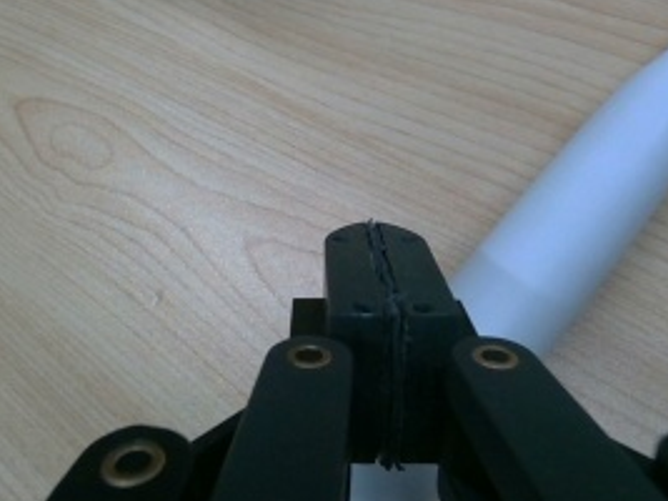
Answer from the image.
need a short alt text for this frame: A black robot gripper above a wood-grain surface with a smooth pale tube-like object beside it.
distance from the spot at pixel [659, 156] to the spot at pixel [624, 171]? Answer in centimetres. 1.1
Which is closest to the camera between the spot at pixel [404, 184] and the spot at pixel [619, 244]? spot at pixel [619, 244]
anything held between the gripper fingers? No, nothing is visible between the fingers.
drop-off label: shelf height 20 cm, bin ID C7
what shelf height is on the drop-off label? The shelf height is 20 cm.
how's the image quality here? Soft and a bit grainy
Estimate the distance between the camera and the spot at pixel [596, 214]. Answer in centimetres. 12.1
